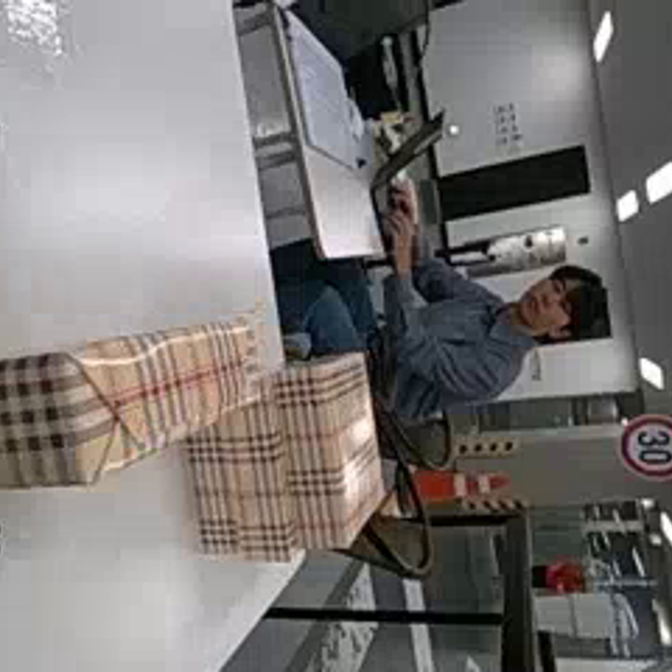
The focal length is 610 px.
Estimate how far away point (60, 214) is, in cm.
29.5
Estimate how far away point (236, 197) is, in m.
0.497
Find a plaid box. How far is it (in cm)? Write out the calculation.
Position in the image: (40, 421)
Edges: (9, 359), (30, 486)
Size in pixels = sqrt((30 - 9)**2 + (486 - 359)**2) = 129 px
True size ~ 2.9 cm
Distance = focal length * true size / size in pixels = 610 * 2.9 / 129 = 13.7 cm
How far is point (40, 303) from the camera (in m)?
0.274
